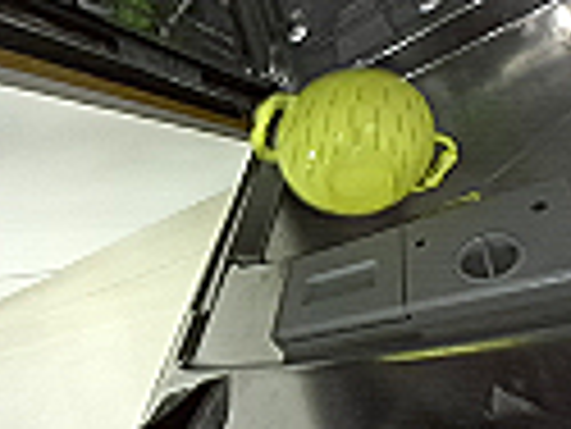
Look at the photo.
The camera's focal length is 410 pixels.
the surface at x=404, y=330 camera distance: 24 centimetres
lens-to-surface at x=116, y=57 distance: 46 centimetres
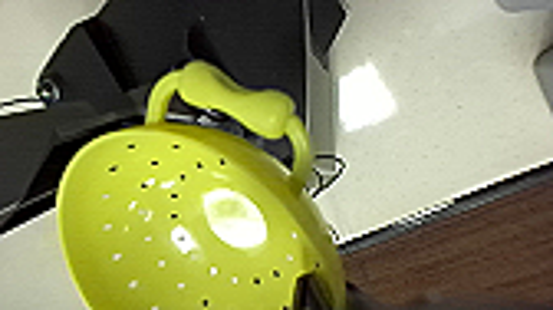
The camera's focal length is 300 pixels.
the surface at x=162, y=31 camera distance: 58 centimetres
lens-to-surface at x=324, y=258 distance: 14 centimetres
